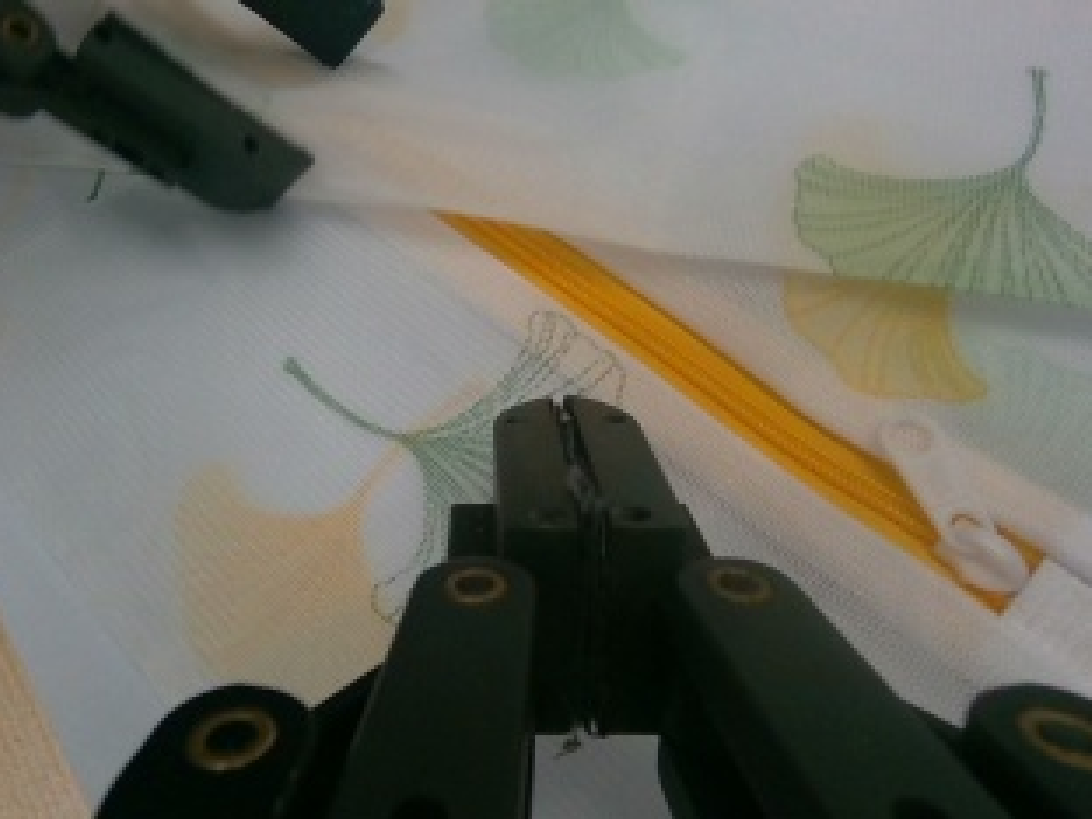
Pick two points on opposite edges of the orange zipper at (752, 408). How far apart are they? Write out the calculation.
True size ≈ 9.3 cm
Edge pixels: (479, 217), (935, 536)
Size in the image = √((935 − 479)² + (536 − 217)²) = 557 px
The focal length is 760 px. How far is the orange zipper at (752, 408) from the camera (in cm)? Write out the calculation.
Depth = focal length × true size ÷ size in the image = 760 × 9.3 ÷ 557 = 12.7 cm
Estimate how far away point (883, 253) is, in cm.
12.8
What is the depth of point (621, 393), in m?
0.125
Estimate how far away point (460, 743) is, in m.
0.051
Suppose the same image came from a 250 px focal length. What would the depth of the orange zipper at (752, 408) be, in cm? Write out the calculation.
Depth = focal length × true size ÷ size in the image = 250 × 9.3 ÷ 557 = 4.2 cm
